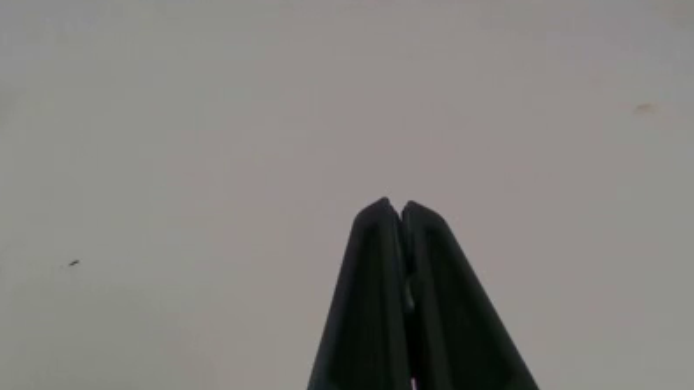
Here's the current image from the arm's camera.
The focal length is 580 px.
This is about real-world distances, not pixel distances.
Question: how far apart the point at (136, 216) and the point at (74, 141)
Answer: 10.1 centimeters

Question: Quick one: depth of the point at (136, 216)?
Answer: 36.7 centimeters

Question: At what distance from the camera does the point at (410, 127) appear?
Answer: 43.8 centimeters

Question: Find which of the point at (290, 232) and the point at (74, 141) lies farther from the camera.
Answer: the point at (74, 141)

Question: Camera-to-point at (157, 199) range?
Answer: 38.0 centimeters

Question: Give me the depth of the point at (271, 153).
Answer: 41.5 centimeters

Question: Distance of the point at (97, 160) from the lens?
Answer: 40.9 centimeters

